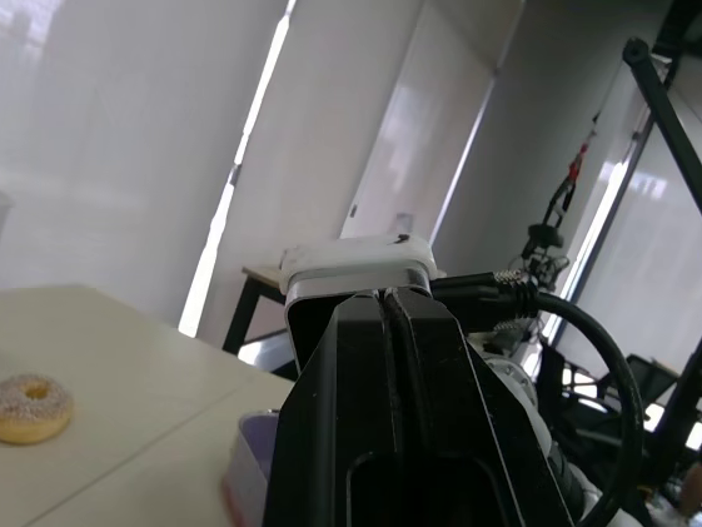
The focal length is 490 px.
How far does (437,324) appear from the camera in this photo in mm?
74

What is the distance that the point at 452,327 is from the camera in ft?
0.242

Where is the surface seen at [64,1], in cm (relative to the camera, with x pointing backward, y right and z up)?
(-78.9, -46.9, 42.9)

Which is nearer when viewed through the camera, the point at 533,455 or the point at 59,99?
the point at 533,455

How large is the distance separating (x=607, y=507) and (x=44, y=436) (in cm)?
47.8

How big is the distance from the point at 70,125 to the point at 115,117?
0.334 ft

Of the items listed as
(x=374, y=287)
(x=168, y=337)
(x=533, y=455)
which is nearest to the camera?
(x=533, y=455)

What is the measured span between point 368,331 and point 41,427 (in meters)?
0.486

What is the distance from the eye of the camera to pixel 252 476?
16.57 inches

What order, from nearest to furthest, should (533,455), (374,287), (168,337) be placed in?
(533,455)
(374,287)
(168,337)

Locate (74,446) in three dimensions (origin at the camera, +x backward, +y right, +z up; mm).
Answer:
(-456, -263, -174)

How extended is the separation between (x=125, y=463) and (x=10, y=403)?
0.117 meters

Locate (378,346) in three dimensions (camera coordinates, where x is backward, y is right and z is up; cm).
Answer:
(-7.0, 0.4, -1.2)

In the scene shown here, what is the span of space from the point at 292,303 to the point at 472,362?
3.07 inches

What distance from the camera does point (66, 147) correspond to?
2.877 ft

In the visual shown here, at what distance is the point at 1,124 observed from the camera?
2.487ft

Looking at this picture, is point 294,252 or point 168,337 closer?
point 294,252

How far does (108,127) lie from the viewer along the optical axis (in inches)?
37.29

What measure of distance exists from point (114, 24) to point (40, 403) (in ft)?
2.387

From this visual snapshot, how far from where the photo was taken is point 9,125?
2.529 ft

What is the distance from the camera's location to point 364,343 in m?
0.070

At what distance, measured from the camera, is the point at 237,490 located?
43.9cm
